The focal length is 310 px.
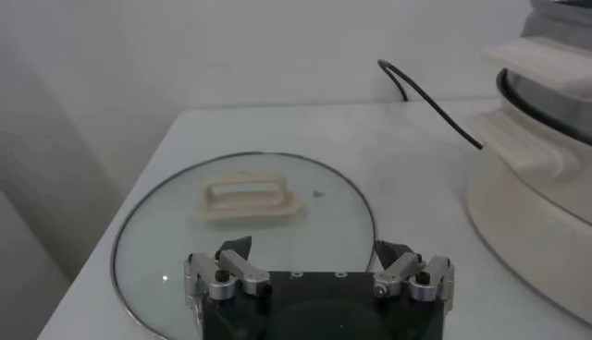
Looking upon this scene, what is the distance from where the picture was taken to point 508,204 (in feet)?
0.891

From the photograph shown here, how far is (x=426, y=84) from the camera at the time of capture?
59.2cm

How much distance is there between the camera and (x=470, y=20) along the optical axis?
526 millimetres

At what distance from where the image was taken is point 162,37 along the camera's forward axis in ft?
1.652

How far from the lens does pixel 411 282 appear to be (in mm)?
150

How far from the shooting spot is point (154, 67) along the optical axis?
0.531 m

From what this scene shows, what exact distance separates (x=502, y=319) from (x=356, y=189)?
186 millimetres

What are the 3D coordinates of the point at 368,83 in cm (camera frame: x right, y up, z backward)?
(13.6, 16.7, -58.0)

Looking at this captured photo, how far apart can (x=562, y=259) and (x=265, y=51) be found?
483 millimetres

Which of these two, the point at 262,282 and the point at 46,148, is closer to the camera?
the point at 262,282

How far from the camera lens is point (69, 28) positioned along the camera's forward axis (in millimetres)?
486

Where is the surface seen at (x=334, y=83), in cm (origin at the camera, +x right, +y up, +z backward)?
(7.0, 16.6, -57.6)

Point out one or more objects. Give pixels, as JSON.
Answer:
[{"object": "black cord", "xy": [430, 97]}]

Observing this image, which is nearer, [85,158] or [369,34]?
[369,34]

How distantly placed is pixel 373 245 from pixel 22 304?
0.663m

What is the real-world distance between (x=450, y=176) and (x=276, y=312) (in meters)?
0.347

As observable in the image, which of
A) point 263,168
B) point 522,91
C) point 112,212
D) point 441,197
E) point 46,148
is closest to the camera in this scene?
point 522,91

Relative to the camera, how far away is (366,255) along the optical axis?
0.964 feet
